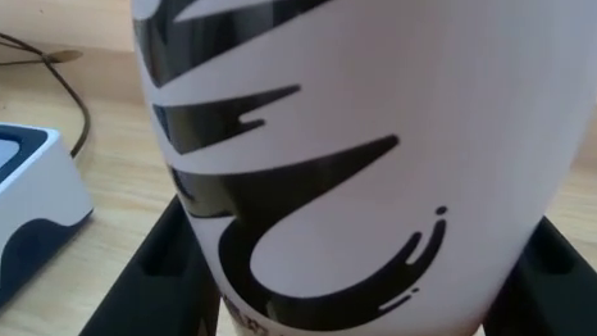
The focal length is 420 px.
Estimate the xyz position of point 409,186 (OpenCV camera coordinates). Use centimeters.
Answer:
(1.5, 0.2, 5.6)

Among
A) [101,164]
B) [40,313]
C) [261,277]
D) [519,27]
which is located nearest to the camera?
[519,27]

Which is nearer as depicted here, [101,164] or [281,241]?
[281,241]

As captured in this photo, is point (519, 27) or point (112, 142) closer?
point (519, 27)

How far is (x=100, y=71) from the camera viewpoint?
52.2 cm

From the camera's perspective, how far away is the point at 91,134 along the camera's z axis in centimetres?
40.0

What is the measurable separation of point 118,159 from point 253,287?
1.074 feet

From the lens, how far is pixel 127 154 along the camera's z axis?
371mm

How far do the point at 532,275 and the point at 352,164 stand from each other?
47mm

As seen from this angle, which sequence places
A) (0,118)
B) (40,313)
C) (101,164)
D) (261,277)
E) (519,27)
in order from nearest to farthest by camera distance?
(519,27) < (261,277) < (40,313) < (101,164) < (0,118)

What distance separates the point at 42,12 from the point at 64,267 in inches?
18.38

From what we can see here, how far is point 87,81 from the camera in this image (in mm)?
498

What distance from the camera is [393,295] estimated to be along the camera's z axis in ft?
0.220

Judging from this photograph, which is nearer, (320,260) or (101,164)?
(320,260)

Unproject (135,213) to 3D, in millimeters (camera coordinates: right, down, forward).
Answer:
(-117, 33, 306)

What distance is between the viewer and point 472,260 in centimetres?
6.6

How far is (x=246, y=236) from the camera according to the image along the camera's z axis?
2.59 inches

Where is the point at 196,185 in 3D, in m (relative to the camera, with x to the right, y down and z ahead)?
(-0.016, 0.003, 0.065)

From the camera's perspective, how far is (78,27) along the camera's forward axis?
1.893 ft

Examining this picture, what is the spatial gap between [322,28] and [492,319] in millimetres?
75

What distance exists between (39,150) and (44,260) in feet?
0.223

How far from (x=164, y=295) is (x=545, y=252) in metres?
0.075

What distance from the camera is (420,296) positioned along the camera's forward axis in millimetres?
68
